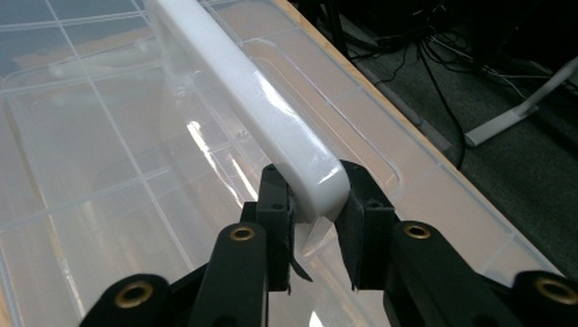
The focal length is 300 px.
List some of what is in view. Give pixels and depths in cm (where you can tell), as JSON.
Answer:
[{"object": "white handle", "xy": [237, 96]}, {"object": "lid", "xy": [102, 169], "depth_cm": 28.5}]

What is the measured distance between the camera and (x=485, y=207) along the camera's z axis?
342 millimetres

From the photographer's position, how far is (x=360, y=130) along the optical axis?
14.74 inches

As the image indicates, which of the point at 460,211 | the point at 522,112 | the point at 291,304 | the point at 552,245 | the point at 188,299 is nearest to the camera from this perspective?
the point at 188,299

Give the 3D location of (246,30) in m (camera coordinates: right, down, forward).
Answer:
(-0.065, -0.205, 0.456)

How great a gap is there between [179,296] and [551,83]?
5.542 feet

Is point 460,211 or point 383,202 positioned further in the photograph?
point 460,211

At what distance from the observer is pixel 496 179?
1216 millimetres

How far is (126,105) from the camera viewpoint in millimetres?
326

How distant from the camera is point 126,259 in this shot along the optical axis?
246mm

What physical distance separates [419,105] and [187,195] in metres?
1.352

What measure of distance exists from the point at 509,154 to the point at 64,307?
5.156ft

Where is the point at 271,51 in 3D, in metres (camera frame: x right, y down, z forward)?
(-0.024, -0.166, 0.437)

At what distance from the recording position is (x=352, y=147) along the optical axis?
0.359 m

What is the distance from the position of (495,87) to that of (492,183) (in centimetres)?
62.1

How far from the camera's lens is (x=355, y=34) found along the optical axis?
5.281ft

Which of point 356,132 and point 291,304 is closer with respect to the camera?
point 291,304

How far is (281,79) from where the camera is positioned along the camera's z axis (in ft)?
1.338
